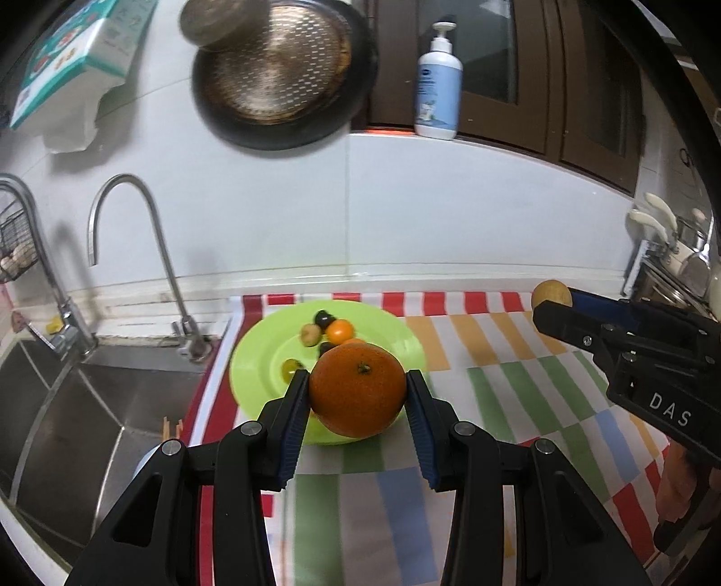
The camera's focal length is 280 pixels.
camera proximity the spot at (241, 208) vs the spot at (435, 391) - The spot at (435, 391).
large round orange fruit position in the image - (358, 390)
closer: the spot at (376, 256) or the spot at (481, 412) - The spot at (481, 412).
